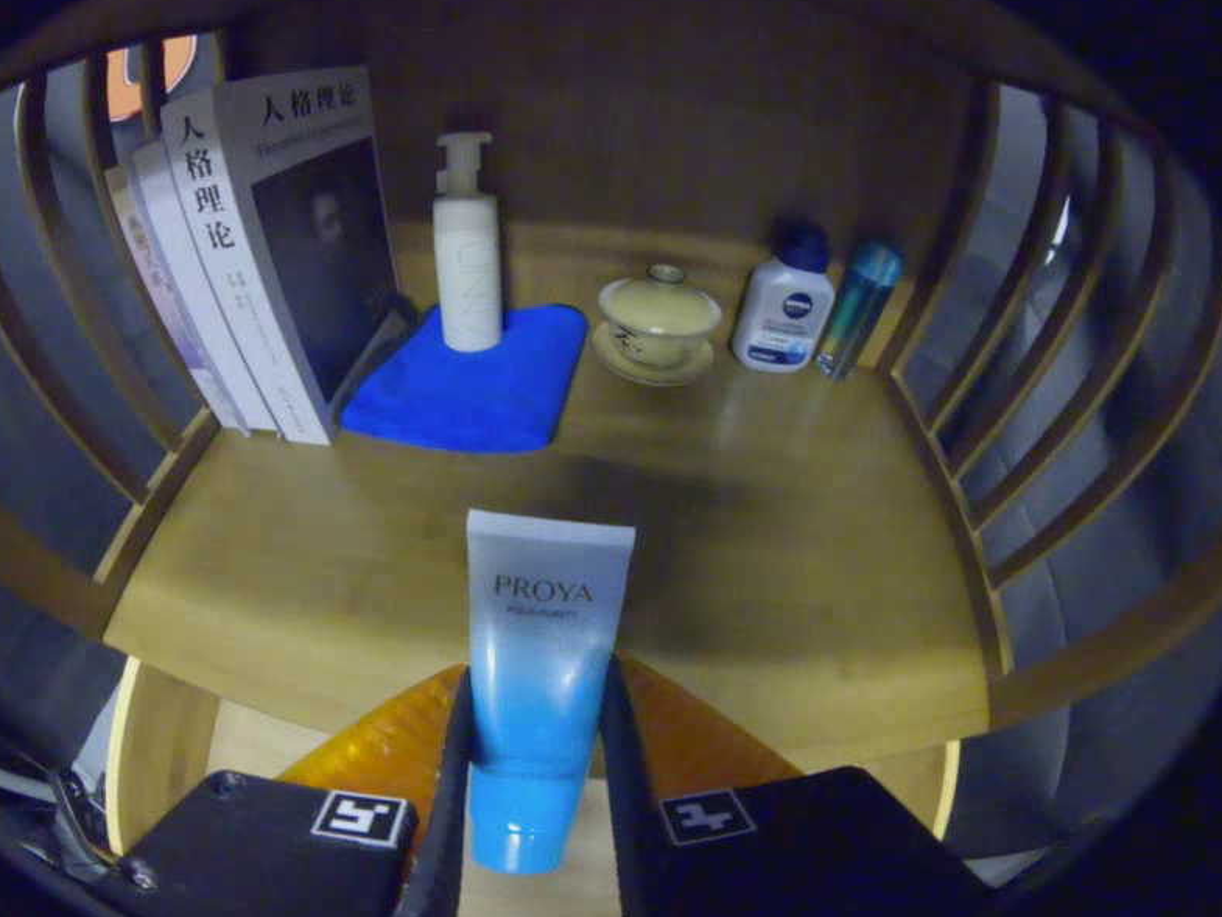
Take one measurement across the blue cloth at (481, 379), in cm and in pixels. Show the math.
Physical size ≈ 12.6 cm
Endpoints: (366, 379), (570, 379)
Size in the image = 570 − 366 = 204 px
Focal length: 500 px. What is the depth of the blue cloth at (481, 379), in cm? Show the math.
Depth = focal length × physical size ÷ size in the image = 500 × 12.6 ÷ 204 = 30.9 cm
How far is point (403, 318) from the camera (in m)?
0.343
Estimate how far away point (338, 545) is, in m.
0.230
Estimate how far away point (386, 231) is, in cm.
29.5
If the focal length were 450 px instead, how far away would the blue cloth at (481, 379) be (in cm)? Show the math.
Depth = focal length × physical size ÷ size in the image = 450 × 12.6 ÷ 204 = 27.8 cm
